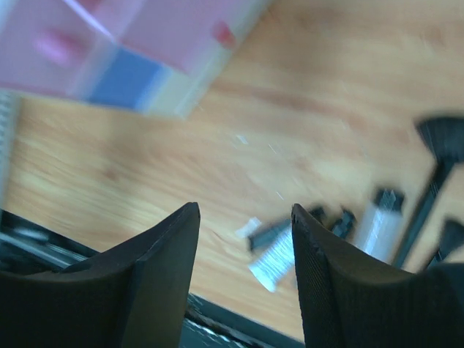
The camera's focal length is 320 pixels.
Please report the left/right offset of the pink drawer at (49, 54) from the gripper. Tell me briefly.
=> 0.127 meters to the left or so.
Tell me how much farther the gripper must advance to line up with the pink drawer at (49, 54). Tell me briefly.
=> Roughly 0.105 meters ahead of the tips.
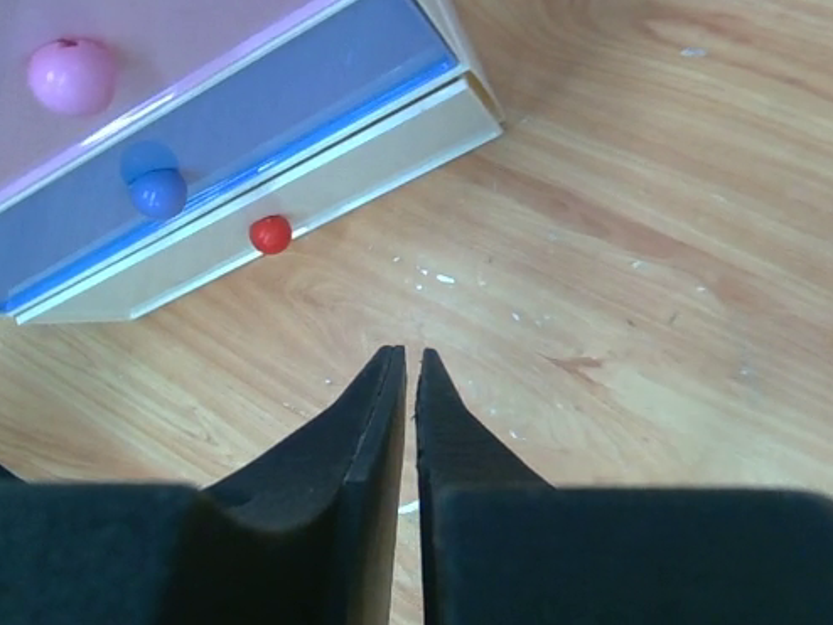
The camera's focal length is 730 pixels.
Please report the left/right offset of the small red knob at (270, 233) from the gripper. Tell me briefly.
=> 0.068 meters to the left or so.
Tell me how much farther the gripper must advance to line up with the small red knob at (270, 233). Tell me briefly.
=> Roughly 0.140 meters ahead of the tips.
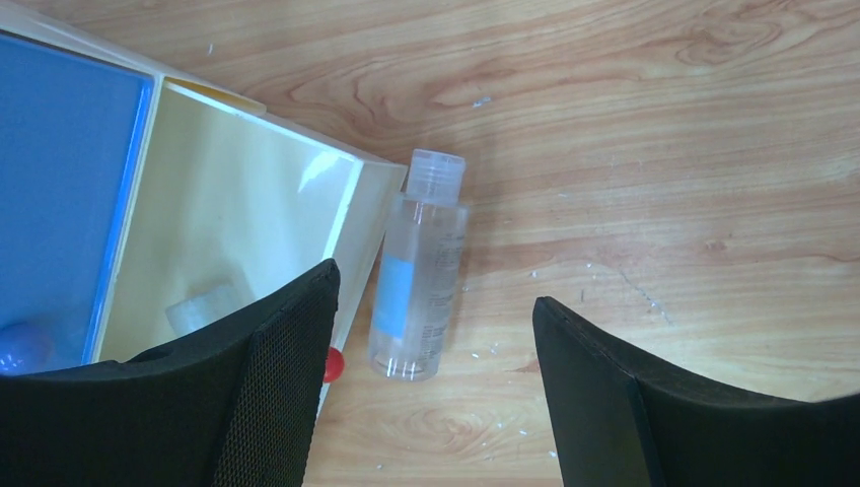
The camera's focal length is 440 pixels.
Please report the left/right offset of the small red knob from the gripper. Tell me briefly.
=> 0.052 meters to the left or so.
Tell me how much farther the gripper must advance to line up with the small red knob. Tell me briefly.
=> Roughly 0.019 meters ahead of the tips.
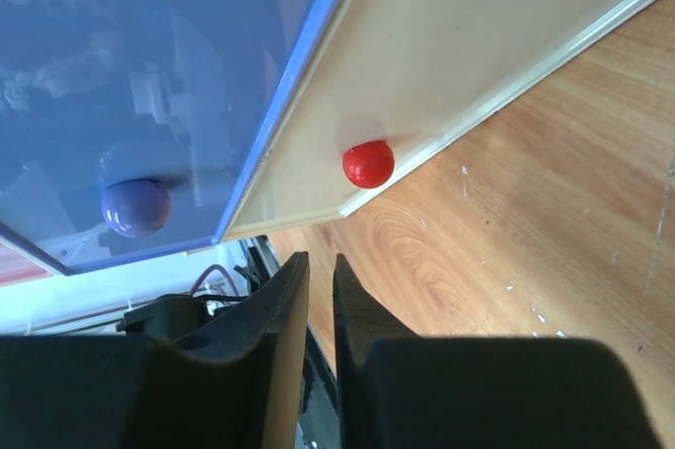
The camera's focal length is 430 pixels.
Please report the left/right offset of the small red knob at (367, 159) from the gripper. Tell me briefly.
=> 0.017 meters to the right or so.
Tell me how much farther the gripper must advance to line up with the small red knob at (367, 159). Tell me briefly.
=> Roughly 0.030 meters ahead of the tips.
